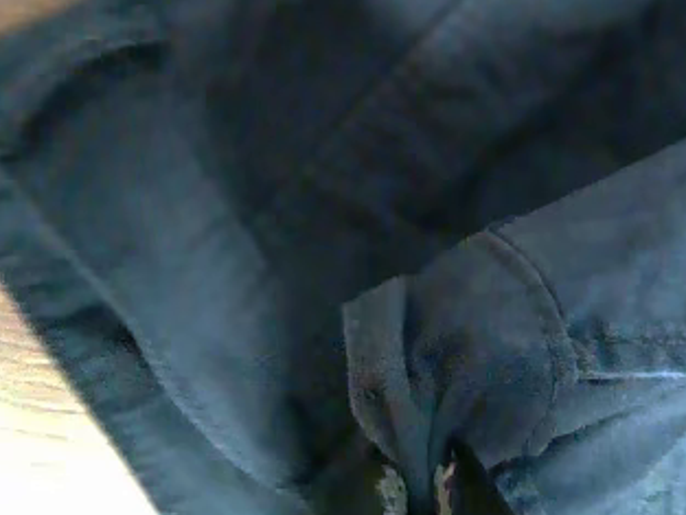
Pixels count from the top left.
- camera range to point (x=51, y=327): 19.8 centimetres.
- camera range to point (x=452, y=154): 23.9 centimetres.
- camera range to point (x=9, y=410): 19.7 centimetres.
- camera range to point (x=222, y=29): 21.1 centimetres.
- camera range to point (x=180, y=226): 20.8 centimetres.
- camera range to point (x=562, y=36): 25.4 centimetres.
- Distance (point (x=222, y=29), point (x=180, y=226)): 5.9 centimetres.
